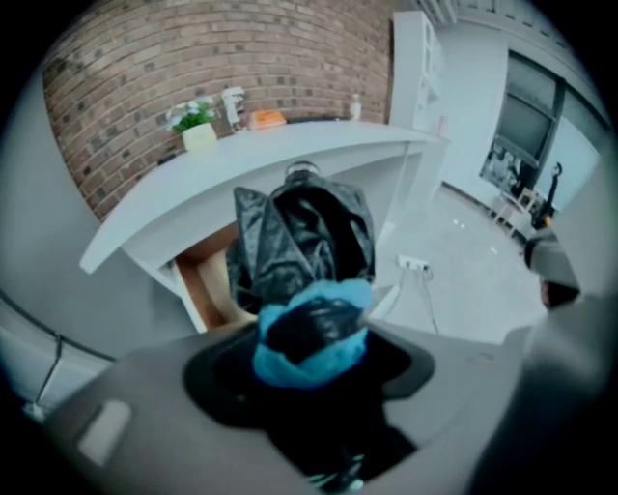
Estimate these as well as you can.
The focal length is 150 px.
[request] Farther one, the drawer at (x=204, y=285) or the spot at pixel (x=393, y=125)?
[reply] spot at pixel (x=393, y=125)
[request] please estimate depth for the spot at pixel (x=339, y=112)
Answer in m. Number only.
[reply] 0.759
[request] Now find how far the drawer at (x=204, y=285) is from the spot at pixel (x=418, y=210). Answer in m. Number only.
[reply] 1.752
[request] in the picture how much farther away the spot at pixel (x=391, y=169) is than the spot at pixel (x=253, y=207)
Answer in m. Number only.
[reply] 0.467
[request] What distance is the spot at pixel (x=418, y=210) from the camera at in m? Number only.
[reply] 1.287
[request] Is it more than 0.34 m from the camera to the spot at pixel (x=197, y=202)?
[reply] No
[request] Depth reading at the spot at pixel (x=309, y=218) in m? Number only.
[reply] 0.104
